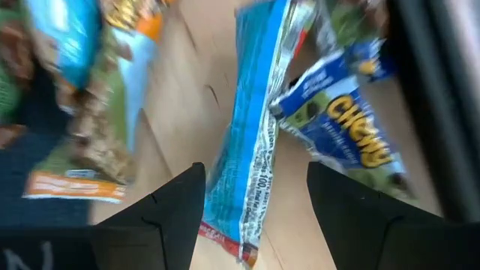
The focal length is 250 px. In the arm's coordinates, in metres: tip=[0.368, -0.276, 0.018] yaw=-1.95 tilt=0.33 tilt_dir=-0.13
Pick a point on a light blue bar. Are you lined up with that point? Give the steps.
Light blue bar: pixel (253, 128)
Spot straight below the gripper: (262, 175)
Offset right in the picture ≈ -0.003 m
Offset up in the picture ≈ 0.021 m
Picture right, in the arm's axes = (cos(yaw), sin(yaw)) = (cos(-1.95), sin(-1.95)) = (-0.370, -0.929)
Picture up, in the arm's axes = (-sin(yaw), cos(yaw)) = (0.929, -0.370)
Move = offset right * picture right + offset up * picture up = -0.003 * (-0.370, -0.929) + 0.021 * (0.929, -0.370) = (0.021, -0.005) m
Target = tip + move = (0.368, -0.276) + (0.021, -0.005) = (0.389, -0.281) m
Distance to move = sqrt(0.021^2 + (-0.005)^2) = 0.022 m
Lined up (within 0.02 m)? 0.022 >= 0.02, so no
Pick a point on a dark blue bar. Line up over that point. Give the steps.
Dark blue bar: pixel (339, 118)
Spot straight below the gripper: (262, 175)
Offset right in the picture ≈ 0.032 m
Offset up in the picture ≈ 0.026 m
Picture right, in the arm's axes = (cos(yaw), sin(yaw)) = (cos(-1.95), sin(-1.95)) = (-0.370, -0.929)
Picture up, in the arm's axes = (-sin(yaw), cos(yaw)) = (0.929, -0.370)
Move = offset right * picture right + offset up * picture up = 0.032 * (-0.370, -0.929) + 0.026 * (0.929, -0.370) = (0.012, -0.039) m
Target = tip + move = (0.368, -0.276) + (0.012, -0.039) = (0.380, -0.315) m
Distance to move = sqrt(0.012^2 + (-0.039)^2) = 0.041 m
Lined up to begin with (within 0.02 m)? 0.041 >= 0.02, so no
